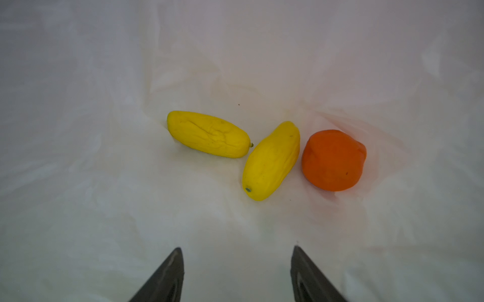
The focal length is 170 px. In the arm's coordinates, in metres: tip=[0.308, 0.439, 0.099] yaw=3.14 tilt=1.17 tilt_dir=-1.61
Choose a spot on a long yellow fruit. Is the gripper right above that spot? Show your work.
Long yellow fruit: pixel (208, 135)
Going straight down, the gripper lands at: (227, 281)
Error right in the image ≈ -0.030 m
Error up in the image ≈ 0.145 m
Image right, in the arm's axes = (cos(yaw), sin(yaw)) = (cos(3.14), sin(3.14)) = (-1.000, 0.002)
Image up, in the arm's axes = (-sin(yaw), cos(yaw)) = (-0.002, -1.000)
Move = error right * image right + error up * image up = -0.030 * (-1.000, 0.002) + 0.145 * (-0.002, -1.000) = (0.030, -0.145) m
New position = tip + move = (0.308, 0.439) + (0.030, -0.145) = (0.338, 0.294) m
Length of the move = sqrt(0.030^2 + (-0.145)^2) = 0.148 m
Lined up (within 0.02 m)? 0.148 >= 0.02, so no
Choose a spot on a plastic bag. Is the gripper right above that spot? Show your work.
Plastic bag: pixel (104, 156)
Going straight down, the gripper lands at: (227, 281)
Error right in the image ≈ -0.173 m
Error up in the image ≈ 0.136 m
Image right, in the arm's axes = (cos(yaw), sin(yaw)) = (cos(3.14), sin(3.14)) = (-1.000, 0.002)
Image up, in the arm's axes = (-sin(yaw), cos(yaw)) = (-0.002, -1.000)
Move = error right * image right + error up * image up = -0.173 * (-1.000, 0.002) + 0.136 * (-0.002, -1.000) = (0.173, -0.136) m
New position = tip + move = (0.308, 0.439) + (0.173, -0.136) = (0.481, 0.303) m
Length of the move = sqrt(0.173^2 + (-0.136)^2) = 0.220 m
Lined up (within 0.02 m)? 0.220 >= 0.02, so no
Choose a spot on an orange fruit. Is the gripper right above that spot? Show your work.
Orange fruit: pixel (333, 160)
Going straight down, the gripper lands at: (227, 281)
Error right in the image ≈ 0.125 m
Error up in the image ≈ 0.110 m
Image right, in the arm's axes = (cos(yaw), sin(yaw)) = (cos(3.14), sin(3.14)) = (-1.000, 0.002)
Image up, in the arm's axes = (-sin(yaw), cos(yaw)) = (-0.002, -1.000)
Move = error right * image right + error up * image up = 0.125 * (-1.000, 0.002) + 0.110 * (-0.002, -1.000) = (-0.125, -0.110) m
New position = tip + move = (0.308, 0.439) + (-0.125, -0.110) = (0.183, 0.329) m
Length of the move = sqrt((-0.125)^2 + (-0.110)^2) = 0.167 m
Lined up (within 0.02 m)? 0.167 >= 0.02, so no
